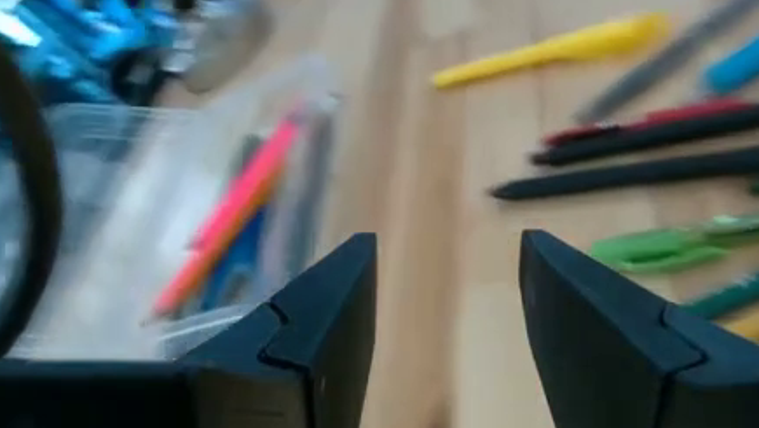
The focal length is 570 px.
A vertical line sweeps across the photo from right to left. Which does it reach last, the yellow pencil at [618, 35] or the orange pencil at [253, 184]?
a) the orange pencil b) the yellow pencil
a) the orange pencil
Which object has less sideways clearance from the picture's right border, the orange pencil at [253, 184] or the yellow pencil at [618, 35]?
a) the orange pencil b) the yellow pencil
b) the yellow pencil
